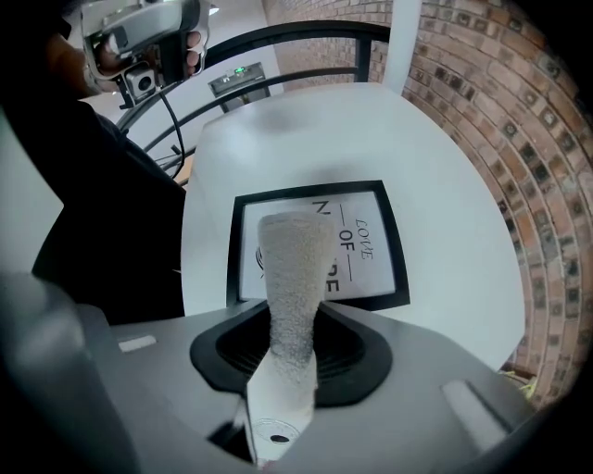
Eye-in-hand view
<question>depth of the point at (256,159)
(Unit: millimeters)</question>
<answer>211</answer>
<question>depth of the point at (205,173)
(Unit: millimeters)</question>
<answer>225</answer>
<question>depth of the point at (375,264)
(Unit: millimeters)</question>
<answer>133</answer>
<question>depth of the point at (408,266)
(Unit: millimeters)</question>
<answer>128</answer>
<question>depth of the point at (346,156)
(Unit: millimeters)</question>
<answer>187</answer>
